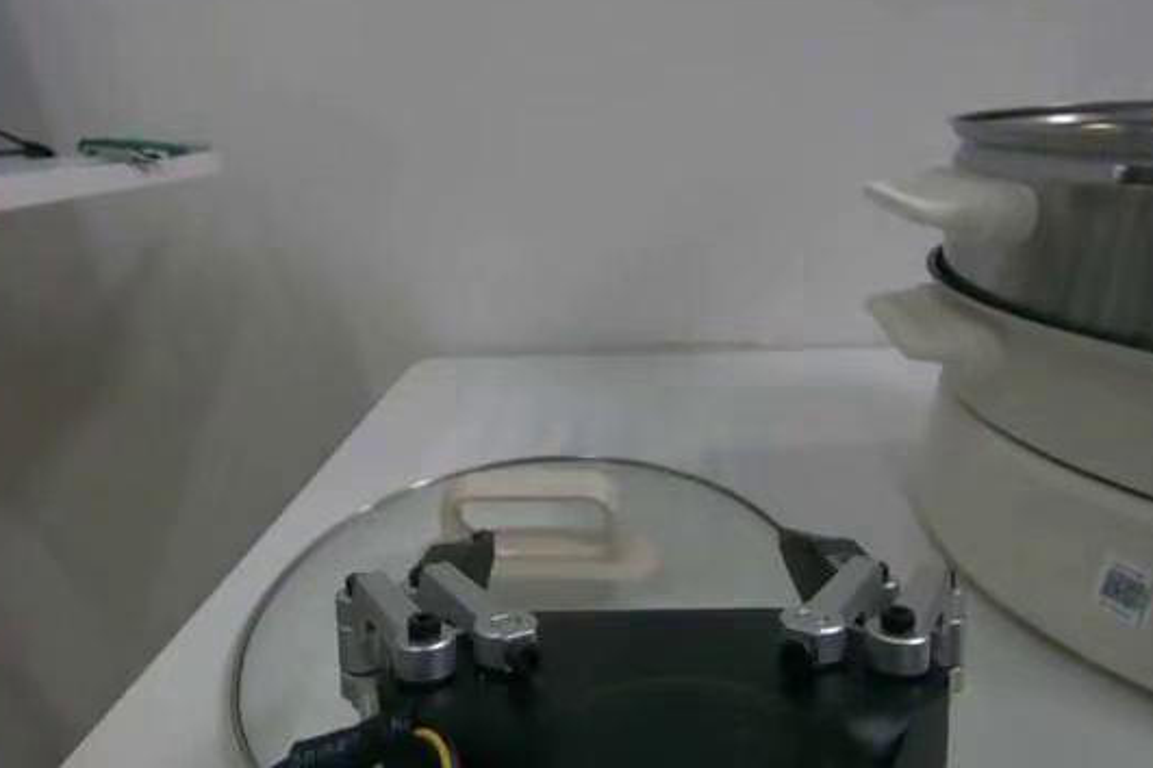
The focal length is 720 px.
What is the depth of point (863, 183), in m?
0.632
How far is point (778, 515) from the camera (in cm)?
42.8
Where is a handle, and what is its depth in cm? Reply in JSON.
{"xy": [982, 209], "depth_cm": 27.9}
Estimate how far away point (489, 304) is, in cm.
70.2
